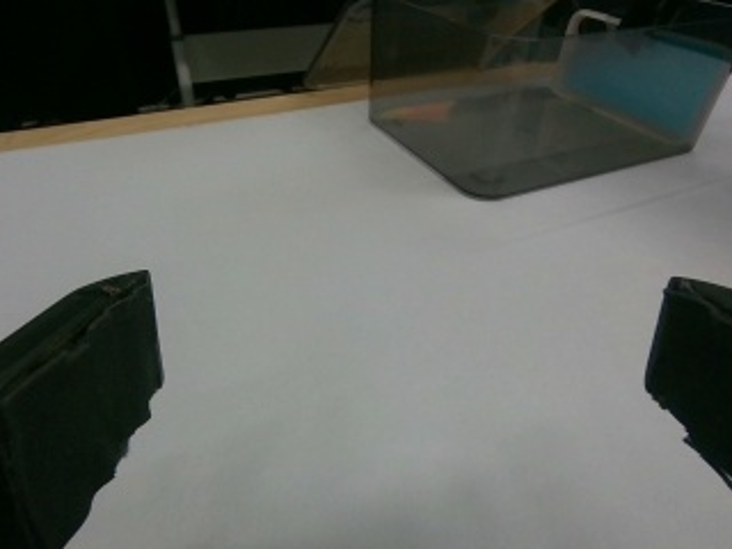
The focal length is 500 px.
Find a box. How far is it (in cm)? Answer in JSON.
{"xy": [513, 115], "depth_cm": 28.8}
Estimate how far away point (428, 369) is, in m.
0.211
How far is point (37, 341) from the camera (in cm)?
6.3
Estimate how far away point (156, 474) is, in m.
0.172
